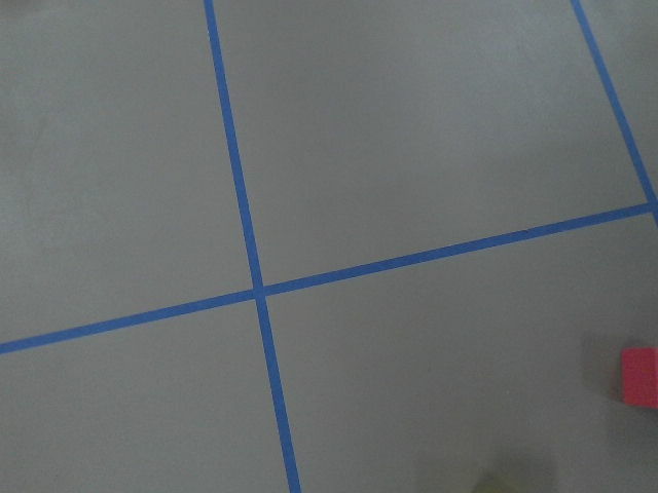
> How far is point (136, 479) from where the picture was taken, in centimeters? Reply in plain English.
The camera is separated from point (136, 479) by 42.9 centimeters.
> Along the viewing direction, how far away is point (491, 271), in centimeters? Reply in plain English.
Point (491, 271) lies at roughly 46.5 centimeters from the camera.
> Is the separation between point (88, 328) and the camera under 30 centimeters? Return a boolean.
false
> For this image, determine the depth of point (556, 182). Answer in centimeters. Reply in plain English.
Looking through the camera, point (556, 182) is about 48.4 centimeters away.
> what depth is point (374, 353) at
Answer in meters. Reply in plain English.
The distance from the camera to point (374, 353) is 0.450 meters.
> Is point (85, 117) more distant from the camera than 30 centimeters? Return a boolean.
true
